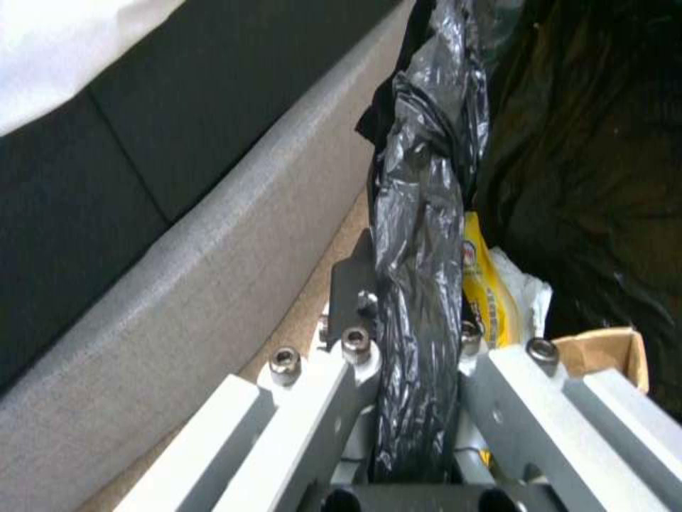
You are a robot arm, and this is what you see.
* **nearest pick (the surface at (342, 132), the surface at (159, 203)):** The surface at (159, 203).
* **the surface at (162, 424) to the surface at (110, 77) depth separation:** 8 inches.
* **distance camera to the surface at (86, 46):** 9 inches.
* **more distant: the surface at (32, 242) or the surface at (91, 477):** The surface at (91, 477).
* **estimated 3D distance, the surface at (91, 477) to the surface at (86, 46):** 15 inches.
